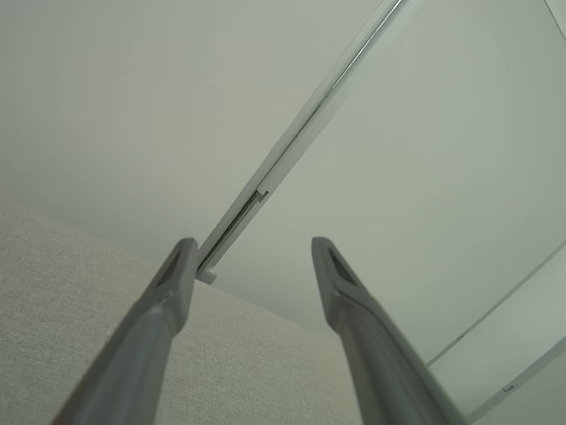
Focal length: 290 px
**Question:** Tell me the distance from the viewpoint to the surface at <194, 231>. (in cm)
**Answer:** 74.3 cm

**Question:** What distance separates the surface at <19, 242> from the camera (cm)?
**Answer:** 28.9 cm

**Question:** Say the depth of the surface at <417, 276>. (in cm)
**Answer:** 99.4 cm

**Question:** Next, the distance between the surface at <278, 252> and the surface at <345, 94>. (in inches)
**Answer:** 17.3 in

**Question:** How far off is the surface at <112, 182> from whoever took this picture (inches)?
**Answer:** 25.2 in

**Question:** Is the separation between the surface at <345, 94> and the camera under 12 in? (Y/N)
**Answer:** N

